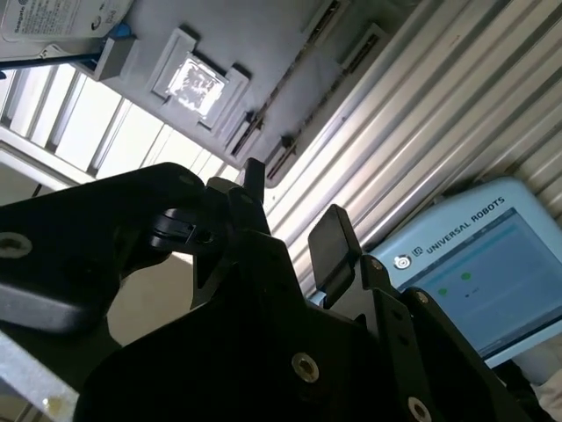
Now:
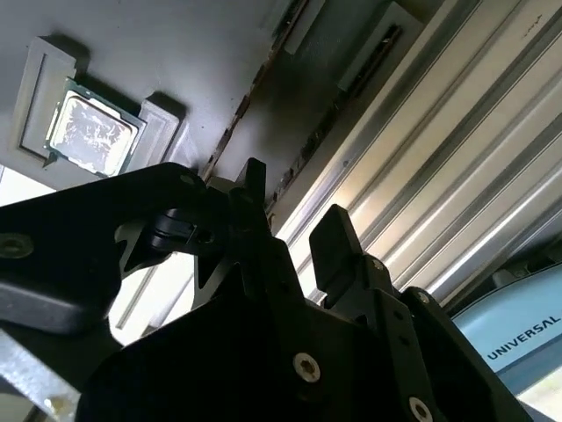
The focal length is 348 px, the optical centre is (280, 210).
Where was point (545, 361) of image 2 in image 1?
[464, 258]
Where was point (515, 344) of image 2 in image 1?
[443, 241]
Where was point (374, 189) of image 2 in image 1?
[360, 135]
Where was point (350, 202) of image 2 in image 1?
[345, 143]
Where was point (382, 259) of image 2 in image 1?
[363, 184]
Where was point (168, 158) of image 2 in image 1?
[236, 105]
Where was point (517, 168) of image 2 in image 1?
[449, 127]
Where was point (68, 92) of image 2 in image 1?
[188, 59]
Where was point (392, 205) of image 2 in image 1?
[370, 146]
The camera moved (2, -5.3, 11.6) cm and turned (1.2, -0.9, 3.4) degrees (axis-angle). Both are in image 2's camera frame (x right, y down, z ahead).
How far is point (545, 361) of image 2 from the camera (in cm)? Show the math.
Match in image 1: (464, 258)
Lens distortion: small
Without the rotation = (464, 258) rotated by (-1.2, 0.9, -3.4) degrees = (474, 255)
Shift in y = 255 - 361 = -106 px
Pixels from centre = 255 - 210 = 45 px
Depth = (focal length * move down - pixels from centre * move ahead) / shift = (348 * (-5.3) - 45 * 11.6) / (-106) = (-1844.4 - 522) / (-106) = -2366.4 / (-106) = 22.3 cm
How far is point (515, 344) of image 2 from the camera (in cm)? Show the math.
Match in image 1: (443, 241)
Lens distortion: small
Without the rotation = (443, 241) rotated by (-1.2, 0.9, -3.4) degrees = (452, 239)
Shift in y = 239 - 344 = -105 px
Pixels from centre = 239 - 210 = 29 px
Depth = (focal length * move down - pixels from centre * move ahead) / shift = (348 * (-5.3) - 29 * 11.6) / (-105) = (-1844.4 - 336.4) / (-105) = -2180.8 / (-105) = 20.8 cm
